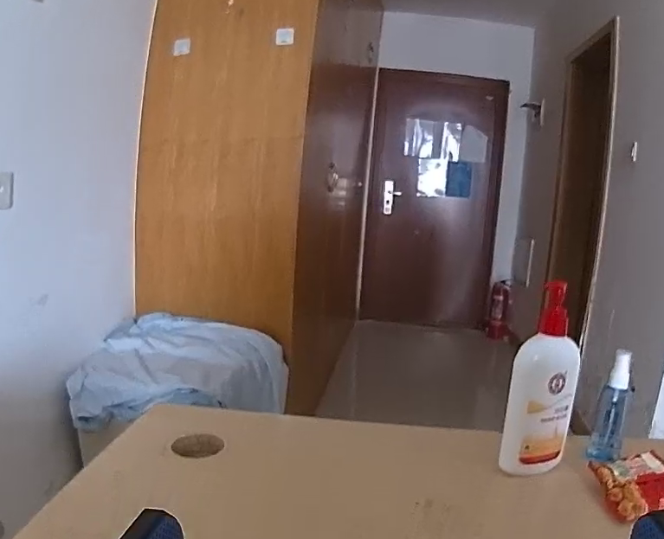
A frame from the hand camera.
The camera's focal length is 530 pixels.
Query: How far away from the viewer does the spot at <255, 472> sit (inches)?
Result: 19.1 inches
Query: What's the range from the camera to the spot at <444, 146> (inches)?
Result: 158.2 inches
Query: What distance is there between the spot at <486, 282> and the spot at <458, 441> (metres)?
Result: 3.703 metres
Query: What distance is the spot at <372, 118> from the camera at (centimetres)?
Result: 404.2 centimetres
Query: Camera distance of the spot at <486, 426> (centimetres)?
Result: 233.4 centimetres
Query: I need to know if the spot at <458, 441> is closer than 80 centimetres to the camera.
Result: Yes
